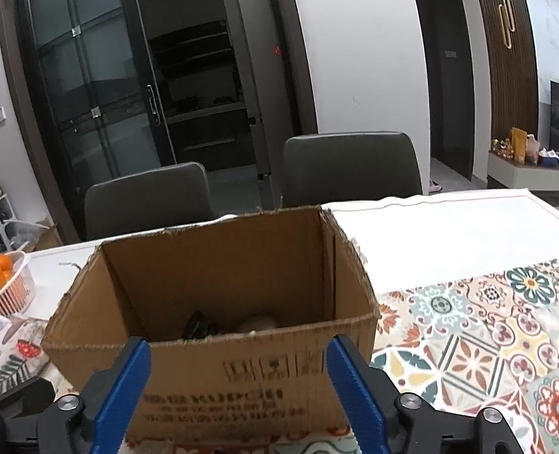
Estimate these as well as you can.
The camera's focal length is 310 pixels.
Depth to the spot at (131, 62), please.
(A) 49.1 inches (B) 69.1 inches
A

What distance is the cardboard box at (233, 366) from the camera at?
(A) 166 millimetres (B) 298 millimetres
A

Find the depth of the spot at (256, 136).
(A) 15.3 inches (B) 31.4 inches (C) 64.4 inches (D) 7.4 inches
C

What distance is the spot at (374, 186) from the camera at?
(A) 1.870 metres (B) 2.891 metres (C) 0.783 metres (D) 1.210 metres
C

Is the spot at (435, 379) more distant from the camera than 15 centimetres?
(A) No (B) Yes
B

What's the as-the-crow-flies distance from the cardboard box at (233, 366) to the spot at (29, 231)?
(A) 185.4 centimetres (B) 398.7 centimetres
A

